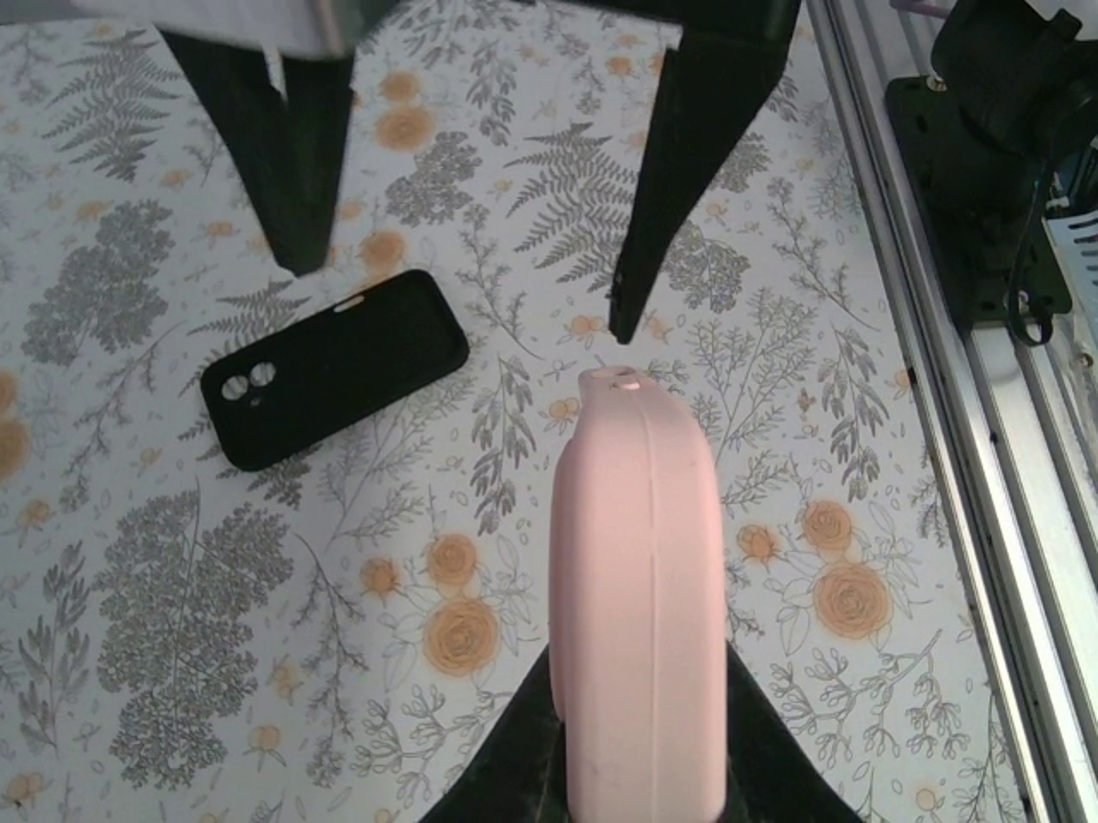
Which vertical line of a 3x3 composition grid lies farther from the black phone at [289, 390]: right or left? Right.
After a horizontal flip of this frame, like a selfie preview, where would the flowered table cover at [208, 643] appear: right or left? Right.
